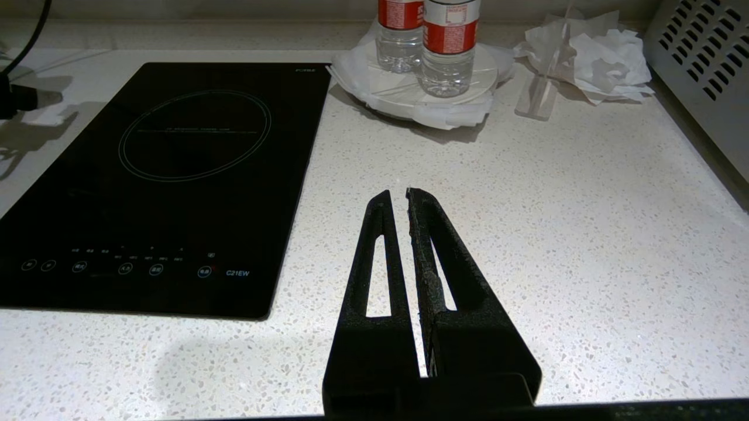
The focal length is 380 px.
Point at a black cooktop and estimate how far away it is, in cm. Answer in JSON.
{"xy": [147, 228], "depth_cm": 37.9}
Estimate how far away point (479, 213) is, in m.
0.392
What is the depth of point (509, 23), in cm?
59.9
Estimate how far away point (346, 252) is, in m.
0.361
